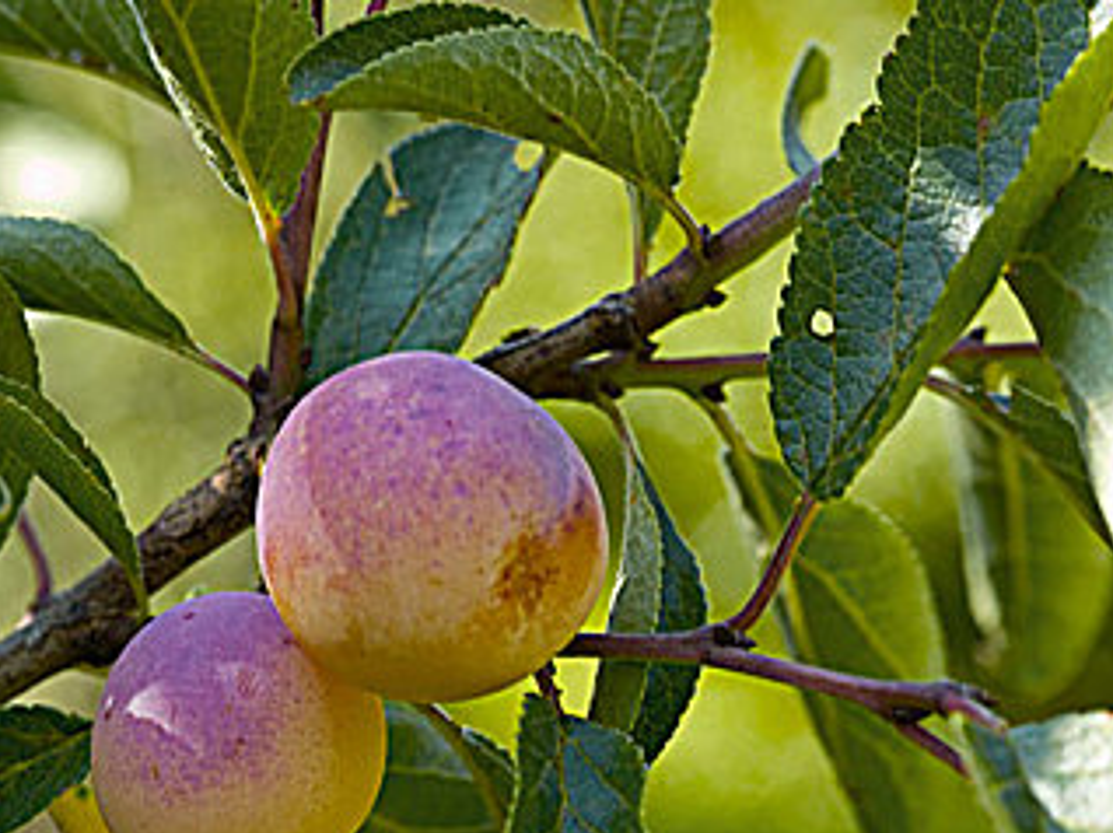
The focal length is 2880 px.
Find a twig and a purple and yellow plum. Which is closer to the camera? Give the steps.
Twig: pixel (236, 481), depth ≈ 31.8 cm
Purple and yellow plum: pixel (428, 530), depth ≈ 27.3 cm
Compare the depths: 27.3 < 31.8
Closer: purple and yellow plum
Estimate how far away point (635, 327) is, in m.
0.321
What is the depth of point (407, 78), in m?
0.275
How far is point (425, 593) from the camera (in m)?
0.273
